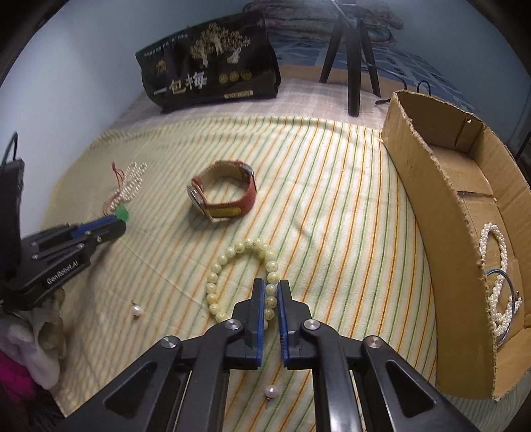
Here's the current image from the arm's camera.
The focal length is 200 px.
Prompt: To grasp the watch, what opening width is needed?
Response: Around 5.5 cm, I'd say.

Prompt: Can you tell me whether the black bag @ column 222, row 59 or the watch is closer to the camera?
Response: The watch is the nearer one.

Prompt: Tell me the distance from the camera to the striped blanket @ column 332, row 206.
Response: Its depth is about 15.9 cm.

